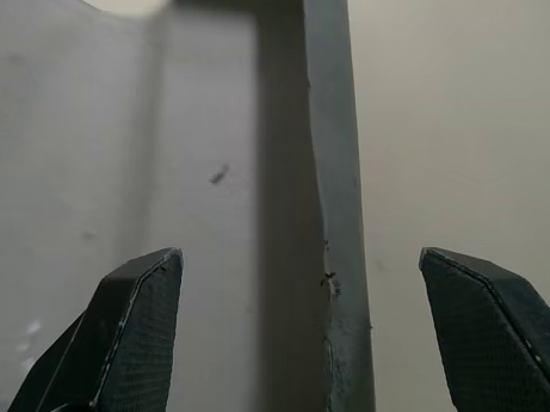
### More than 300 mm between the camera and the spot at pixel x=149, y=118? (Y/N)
N

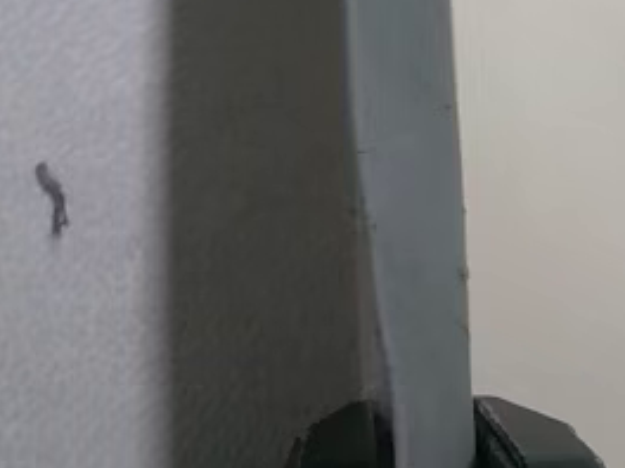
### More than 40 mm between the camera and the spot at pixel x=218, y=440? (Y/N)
Y

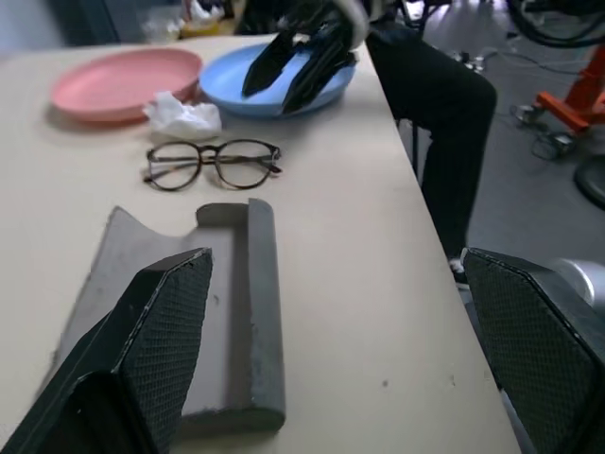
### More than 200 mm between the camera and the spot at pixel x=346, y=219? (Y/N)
Y

